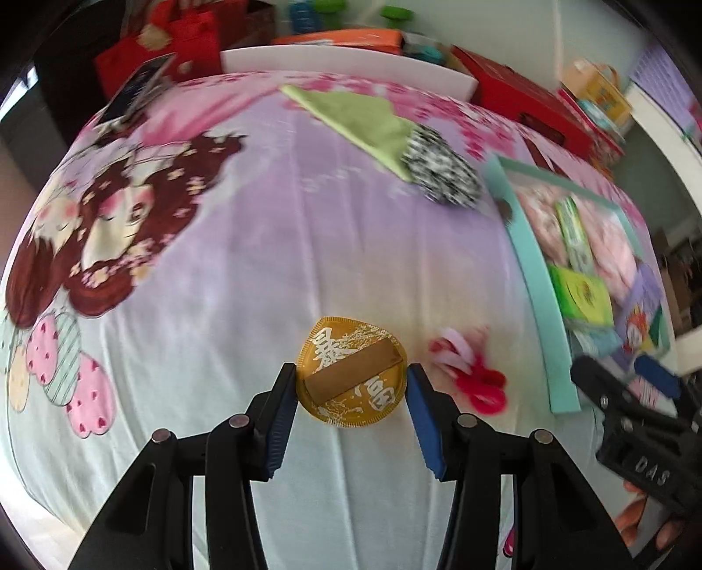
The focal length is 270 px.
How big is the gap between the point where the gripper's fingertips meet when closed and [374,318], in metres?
0.040

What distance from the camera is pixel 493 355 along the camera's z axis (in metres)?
0.159

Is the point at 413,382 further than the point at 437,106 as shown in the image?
No

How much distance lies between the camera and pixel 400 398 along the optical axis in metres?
0.116

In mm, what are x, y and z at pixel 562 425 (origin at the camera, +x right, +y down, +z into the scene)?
(166, 96, 145)

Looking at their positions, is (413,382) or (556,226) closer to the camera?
(413,382)

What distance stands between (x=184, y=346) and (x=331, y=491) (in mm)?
117

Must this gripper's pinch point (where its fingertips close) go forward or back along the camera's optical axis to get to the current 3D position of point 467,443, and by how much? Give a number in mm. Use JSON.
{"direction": "back", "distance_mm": 63}

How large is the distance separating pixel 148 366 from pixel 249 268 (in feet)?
0.297

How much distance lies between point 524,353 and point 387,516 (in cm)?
14.2

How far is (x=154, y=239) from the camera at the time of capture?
15.7 cm

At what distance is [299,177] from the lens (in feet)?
0.625

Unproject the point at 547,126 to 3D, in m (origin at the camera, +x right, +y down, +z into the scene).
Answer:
(0.415, -0.369, 0.359)

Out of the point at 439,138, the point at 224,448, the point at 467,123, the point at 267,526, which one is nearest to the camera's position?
the point at 224,448

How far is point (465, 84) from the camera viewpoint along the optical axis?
0.298 metres

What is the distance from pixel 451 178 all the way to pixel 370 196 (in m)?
0.062

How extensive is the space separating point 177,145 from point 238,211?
0.132m

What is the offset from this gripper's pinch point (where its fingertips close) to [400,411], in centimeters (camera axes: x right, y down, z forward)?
(2.8, 2.6, 1.0)

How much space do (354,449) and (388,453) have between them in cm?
1.9

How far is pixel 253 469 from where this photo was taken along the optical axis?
0.206 ft

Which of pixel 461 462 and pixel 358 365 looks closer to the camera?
pixel 461 462

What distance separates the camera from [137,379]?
123 millimetres

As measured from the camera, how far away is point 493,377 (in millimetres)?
134

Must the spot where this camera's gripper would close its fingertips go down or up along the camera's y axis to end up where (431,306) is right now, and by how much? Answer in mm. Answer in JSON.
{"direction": "up", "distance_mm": 32}

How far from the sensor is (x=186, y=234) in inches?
6.33

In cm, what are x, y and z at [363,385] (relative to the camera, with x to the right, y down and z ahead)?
(0.6, 3.6, 11.1)

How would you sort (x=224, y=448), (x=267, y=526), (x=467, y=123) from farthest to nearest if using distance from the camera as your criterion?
(x=467, y=123)
(x=267, y=526)
(x=224, y=448)
